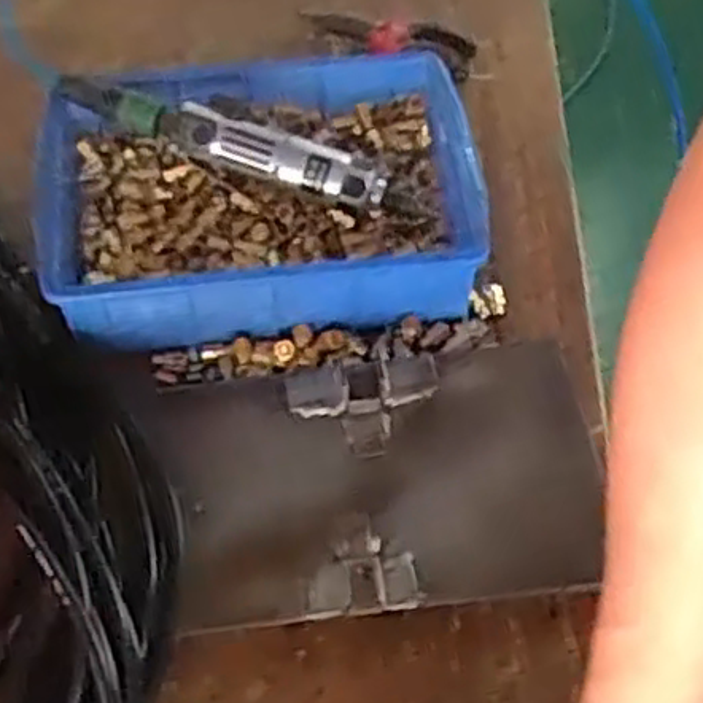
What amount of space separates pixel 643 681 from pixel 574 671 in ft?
0.699

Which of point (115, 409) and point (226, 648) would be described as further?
point (115, 409)

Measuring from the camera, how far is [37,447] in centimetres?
62.0

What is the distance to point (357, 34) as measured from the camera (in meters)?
0.899

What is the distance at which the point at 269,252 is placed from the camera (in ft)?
2.469

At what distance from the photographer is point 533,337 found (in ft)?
2.415

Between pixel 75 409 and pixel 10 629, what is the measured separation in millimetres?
142

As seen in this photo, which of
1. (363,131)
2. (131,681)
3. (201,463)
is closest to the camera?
(131,681)

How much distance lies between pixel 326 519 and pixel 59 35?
539 mm

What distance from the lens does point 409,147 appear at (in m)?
0.779

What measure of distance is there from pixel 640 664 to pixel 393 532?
26.7 cm

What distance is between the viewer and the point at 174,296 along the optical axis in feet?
2.214

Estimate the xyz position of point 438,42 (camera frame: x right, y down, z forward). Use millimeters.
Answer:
(75, -265, 892)

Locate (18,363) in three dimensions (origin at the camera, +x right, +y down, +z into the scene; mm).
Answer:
(-211, 8, 663)

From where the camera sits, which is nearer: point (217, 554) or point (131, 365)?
point (217, 554)

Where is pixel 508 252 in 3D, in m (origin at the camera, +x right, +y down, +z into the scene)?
(0.117, -0.074, 0.769)

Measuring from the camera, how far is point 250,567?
0.629 metres

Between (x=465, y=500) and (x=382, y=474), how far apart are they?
6.0 centimetres

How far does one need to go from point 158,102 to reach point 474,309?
27.2 centimetres

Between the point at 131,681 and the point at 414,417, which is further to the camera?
the point at 414,417

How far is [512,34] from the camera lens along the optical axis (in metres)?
0.954

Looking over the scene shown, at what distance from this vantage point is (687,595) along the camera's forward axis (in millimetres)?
392

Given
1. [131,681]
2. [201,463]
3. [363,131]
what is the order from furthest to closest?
[363,131], [201,463], [131,681]
